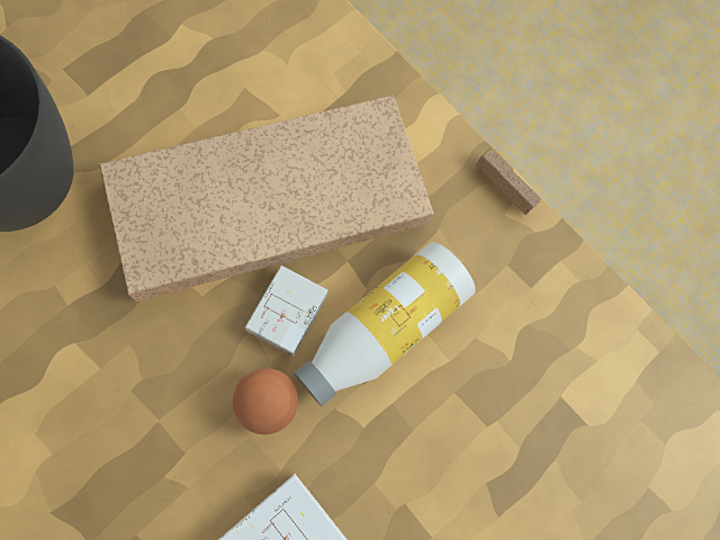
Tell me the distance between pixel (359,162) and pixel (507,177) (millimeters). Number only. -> 115
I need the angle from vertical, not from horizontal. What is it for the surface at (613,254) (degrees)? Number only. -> 90
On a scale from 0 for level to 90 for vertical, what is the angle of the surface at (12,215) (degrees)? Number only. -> 82
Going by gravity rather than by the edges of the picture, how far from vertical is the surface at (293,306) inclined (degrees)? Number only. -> 90
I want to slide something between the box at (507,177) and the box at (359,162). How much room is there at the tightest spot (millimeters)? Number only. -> 52
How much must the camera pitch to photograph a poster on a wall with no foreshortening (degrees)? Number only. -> 75
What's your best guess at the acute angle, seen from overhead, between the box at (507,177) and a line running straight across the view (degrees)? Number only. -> 47
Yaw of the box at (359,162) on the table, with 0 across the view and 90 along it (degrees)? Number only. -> 17
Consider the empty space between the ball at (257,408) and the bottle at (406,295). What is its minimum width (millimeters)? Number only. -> 4
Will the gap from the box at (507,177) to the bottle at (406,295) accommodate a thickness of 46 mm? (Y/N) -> Y
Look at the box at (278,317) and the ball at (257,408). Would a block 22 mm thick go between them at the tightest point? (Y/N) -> N
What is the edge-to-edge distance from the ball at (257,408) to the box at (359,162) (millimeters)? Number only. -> 75
